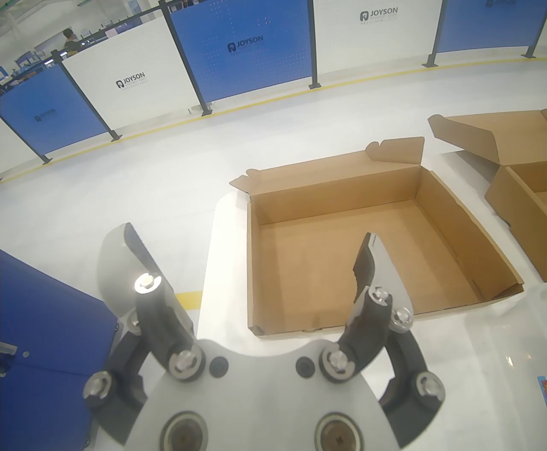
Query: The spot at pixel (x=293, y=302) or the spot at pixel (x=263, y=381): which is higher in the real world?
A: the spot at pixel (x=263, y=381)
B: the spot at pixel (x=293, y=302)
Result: A
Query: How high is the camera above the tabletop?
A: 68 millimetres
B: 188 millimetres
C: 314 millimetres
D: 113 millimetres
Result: C
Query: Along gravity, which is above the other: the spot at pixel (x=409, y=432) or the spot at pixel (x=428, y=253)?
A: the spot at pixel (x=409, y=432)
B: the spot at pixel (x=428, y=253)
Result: A
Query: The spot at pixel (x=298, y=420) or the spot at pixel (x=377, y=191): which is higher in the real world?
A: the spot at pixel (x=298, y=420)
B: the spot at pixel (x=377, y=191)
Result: A
